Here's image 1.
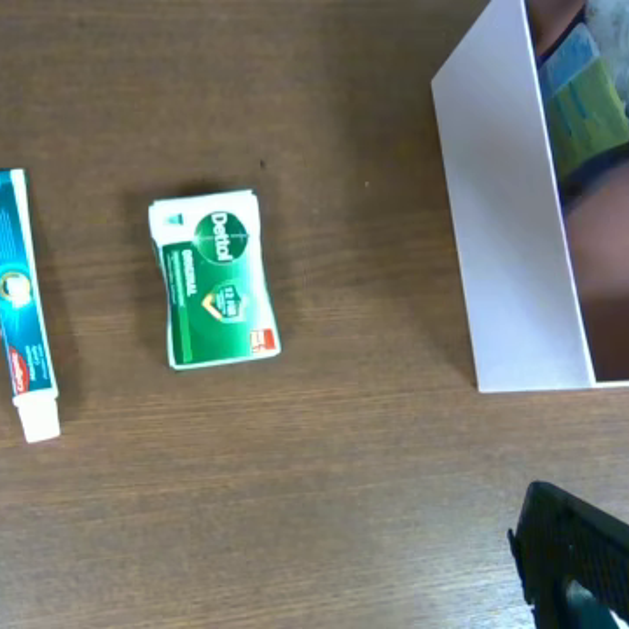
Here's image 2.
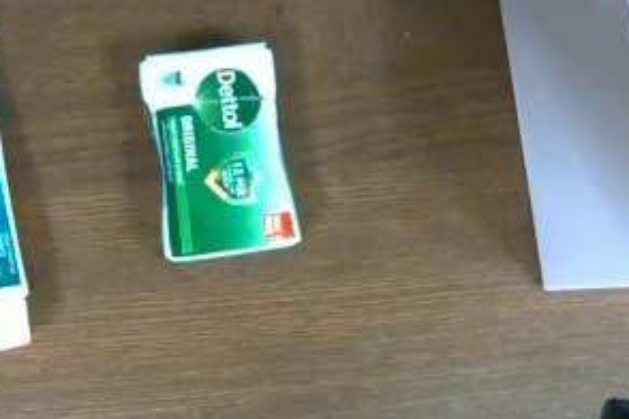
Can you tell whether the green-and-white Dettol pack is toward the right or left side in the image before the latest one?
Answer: left
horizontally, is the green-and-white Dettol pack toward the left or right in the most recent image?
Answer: left
